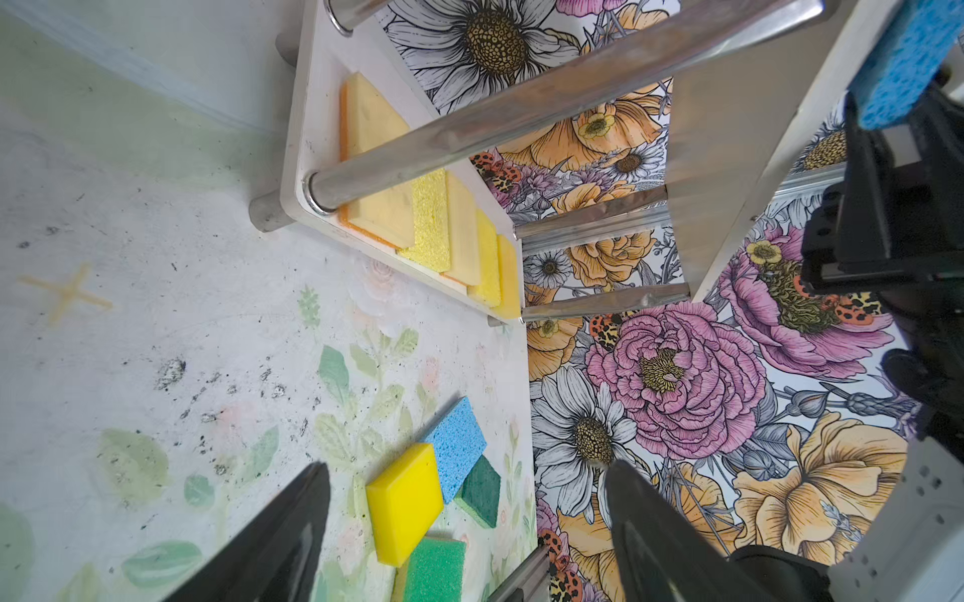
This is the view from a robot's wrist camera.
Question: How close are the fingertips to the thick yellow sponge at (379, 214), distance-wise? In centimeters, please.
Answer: About 20.5 cm

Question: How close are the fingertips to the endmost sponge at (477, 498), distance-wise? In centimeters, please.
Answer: About 44.0 cm

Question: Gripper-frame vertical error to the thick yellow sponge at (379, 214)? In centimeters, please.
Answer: 2.1 cm up

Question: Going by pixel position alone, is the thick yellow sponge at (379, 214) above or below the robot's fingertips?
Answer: Above

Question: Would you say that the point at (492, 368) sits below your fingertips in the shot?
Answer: No

